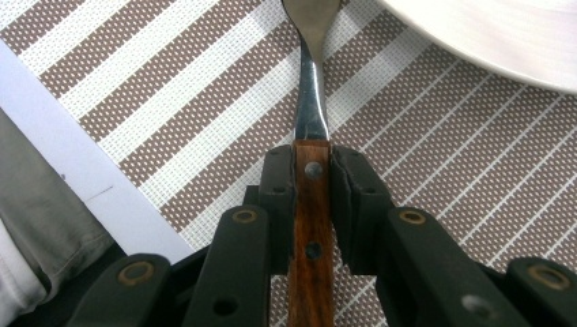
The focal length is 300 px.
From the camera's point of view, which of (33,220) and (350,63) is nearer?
(350,63)

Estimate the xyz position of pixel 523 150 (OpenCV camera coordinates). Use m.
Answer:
(0.092, -0.005, 0.115)

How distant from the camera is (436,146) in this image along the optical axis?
113 millimetres

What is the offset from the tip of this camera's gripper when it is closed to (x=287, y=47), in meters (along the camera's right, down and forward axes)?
(-0.009, -0.051, 0.001)

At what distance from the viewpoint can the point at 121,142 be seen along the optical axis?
4.30 inches

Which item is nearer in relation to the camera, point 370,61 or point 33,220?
point 370,61

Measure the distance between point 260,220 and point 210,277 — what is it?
0.064ft

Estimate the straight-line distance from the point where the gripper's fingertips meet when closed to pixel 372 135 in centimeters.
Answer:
2.9

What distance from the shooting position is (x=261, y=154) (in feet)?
0.364

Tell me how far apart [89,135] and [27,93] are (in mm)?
28

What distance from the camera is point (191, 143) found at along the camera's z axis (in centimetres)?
11.0

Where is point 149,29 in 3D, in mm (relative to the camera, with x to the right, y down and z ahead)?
(-53, -51, 112)

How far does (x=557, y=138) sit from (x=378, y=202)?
9.7 cm

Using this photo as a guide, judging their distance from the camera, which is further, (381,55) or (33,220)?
(33,220)

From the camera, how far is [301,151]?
93mm

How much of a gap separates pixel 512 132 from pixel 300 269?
0.323ft

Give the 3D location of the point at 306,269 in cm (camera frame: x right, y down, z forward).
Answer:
(0.6, 3.1, 8.7)

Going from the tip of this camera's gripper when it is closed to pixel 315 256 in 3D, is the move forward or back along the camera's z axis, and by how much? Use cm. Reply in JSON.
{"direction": "back", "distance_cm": 2.4}

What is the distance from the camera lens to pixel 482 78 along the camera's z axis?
0.379 ft

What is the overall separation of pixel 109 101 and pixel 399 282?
0.371 feet

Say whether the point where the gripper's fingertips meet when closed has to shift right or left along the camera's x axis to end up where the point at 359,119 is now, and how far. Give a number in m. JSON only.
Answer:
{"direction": "right", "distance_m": 0.019}

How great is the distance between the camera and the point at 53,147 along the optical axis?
10.9 centimetres

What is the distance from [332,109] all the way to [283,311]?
0.241 ft

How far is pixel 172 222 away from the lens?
0.108 m

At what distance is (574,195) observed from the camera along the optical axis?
0.115m
